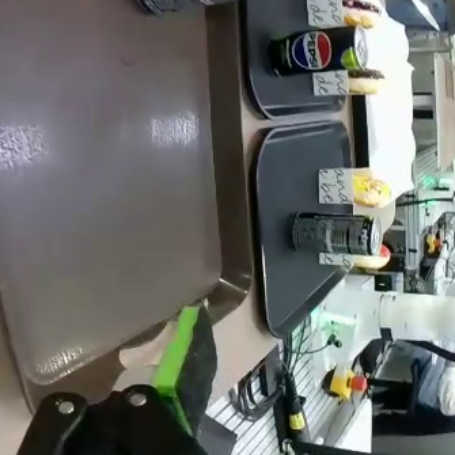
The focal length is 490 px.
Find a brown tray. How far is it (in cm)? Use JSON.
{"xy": [105, 231], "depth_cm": 36.9}
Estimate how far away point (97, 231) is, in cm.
36.1
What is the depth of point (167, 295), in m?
0.432
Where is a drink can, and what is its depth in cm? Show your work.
Location: (340, 48)
Edge pixels: (316, 30), (320, 71)
Apparent span = √((320 - 316)² + (71 - 30)²) = 41 px
Real span ≈ 4.6 cm
Depth = focal length · real span / apparent span = 490 · 4.6 / 41 = 55.0 cm
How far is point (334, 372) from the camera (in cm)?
114.1
